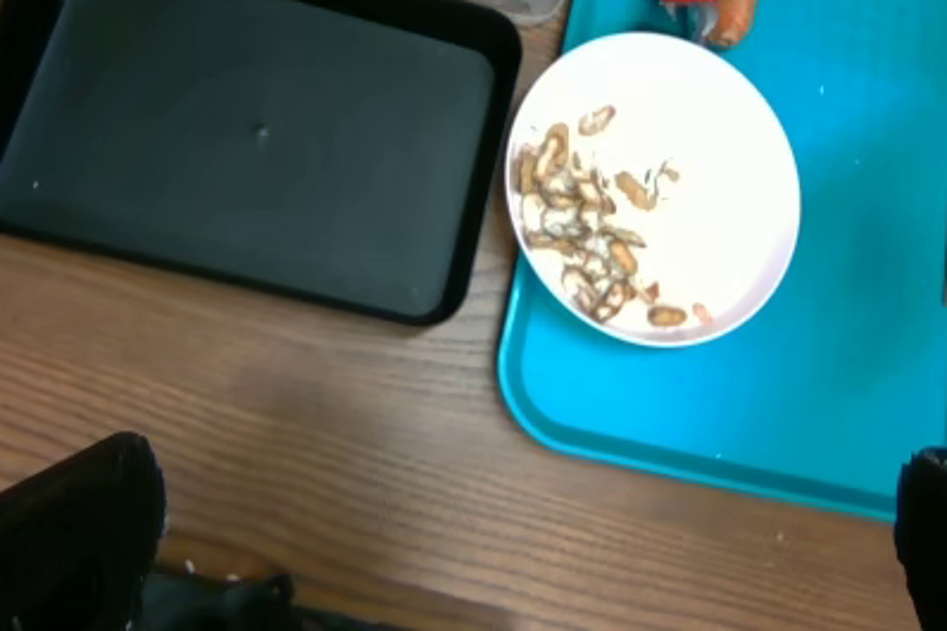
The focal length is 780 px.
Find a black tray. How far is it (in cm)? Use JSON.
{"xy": [231, 110], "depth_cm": 44.1}
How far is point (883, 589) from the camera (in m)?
0.45
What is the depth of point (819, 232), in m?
0.49
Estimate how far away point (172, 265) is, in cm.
40.9
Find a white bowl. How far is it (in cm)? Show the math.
Pixel: (698, 120)
Edge pixels: (540, 77), (764, 301)
Size in the image = √((764 - 540)² + (301 - 77)²) = 317 px
Actual size ≈ 18.5 cm
Depth = focal length · actual size / size in the image = 780 · 18.5 / 317 = 45.5 cm
